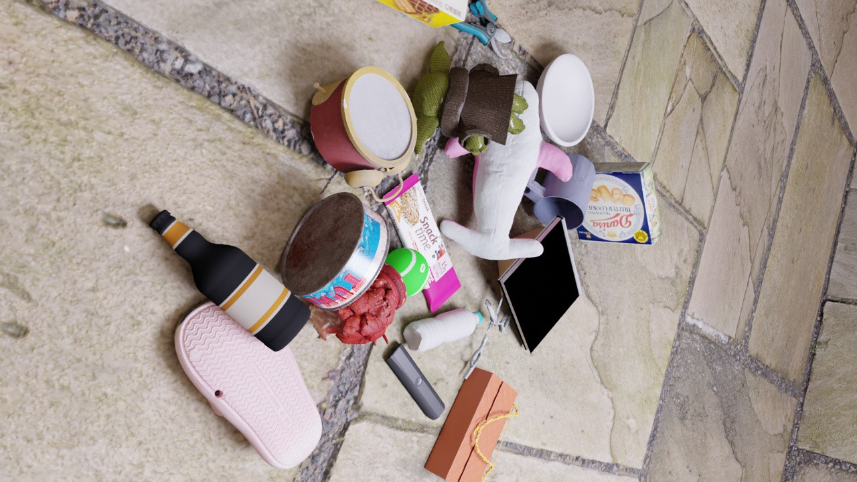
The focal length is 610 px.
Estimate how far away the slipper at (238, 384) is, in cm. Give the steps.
Opposite edges: (184, 316), (317, 444)
Actual size parallel to the image plane ≈ 20.6 cm
Size in the image = √((317 - 184)² + (444 - 316)²) = 185 px
Depth = focal length × actual size / size in the image = 610 × 20.6 / 185 = 67.9 cm
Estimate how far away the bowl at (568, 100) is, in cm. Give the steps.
Opposite edges: (561, 54), (572, 146)
Actual size parallel to the image plane ≈ 15.5 cm
Size in the image = √((572 - 561)² + (146 - 54)²) = 93 px
Depth = focal length × actual size / size in the image = 610 × 15.5 / 93 = 101.7 cm
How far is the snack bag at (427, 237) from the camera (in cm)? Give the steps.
Opposite edges: (403, 191), (448, 299)
Actual size parallel to the image plane ≈ 16.5 cm
Size in the image = √((448 - 403)² + (299 - 191)²) = 117 px
Depth = focal length × actual size / size in the image = 610 × 16.5 / 117 = 86.0 cm
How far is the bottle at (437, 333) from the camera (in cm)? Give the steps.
Opposite edges: (404, 340), (481, 317)
Actual size parallel to the image plane ≈ 11.7 cm
Size in the image = √((481 - 404)² + (340 - 317)²) = 80 px
Depth = focal length × actual size / size in the image = 610 × 11.7 / 80 = 89.2 cm
